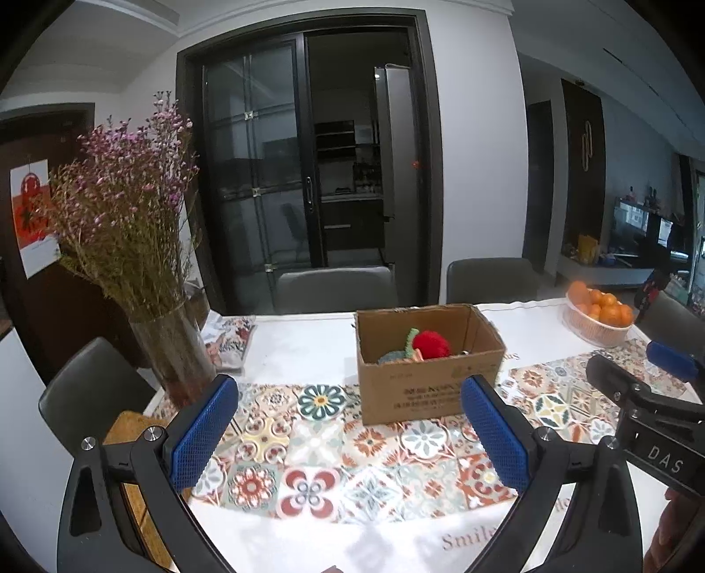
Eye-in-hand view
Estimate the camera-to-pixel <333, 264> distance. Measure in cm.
318.6 cm
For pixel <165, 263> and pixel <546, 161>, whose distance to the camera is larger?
pixel <546, 161>
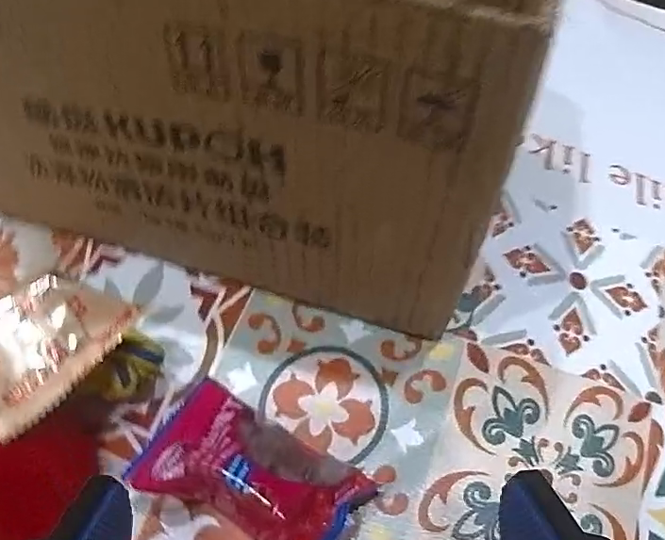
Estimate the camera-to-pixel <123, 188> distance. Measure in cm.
21.2 cm
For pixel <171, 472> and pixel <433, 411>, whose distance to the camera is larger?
pixel <433, 411>
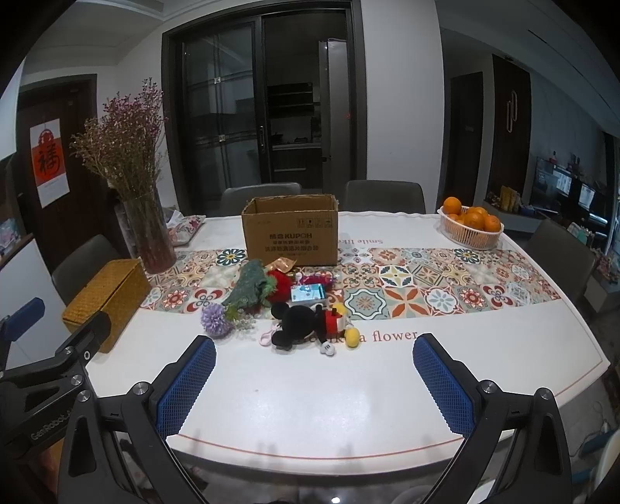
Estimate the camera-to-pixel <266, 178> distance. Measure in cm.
175.6 cm
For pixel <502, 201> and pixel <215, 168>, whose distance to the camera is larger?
pixel <502, 201>
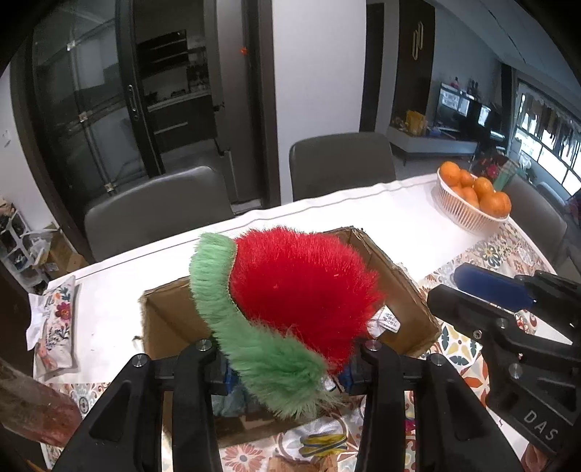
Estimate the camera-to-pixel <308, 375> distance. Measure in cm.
6.2 cm
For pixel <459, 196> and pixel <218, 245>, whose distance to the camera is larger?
pixel <459, 196>
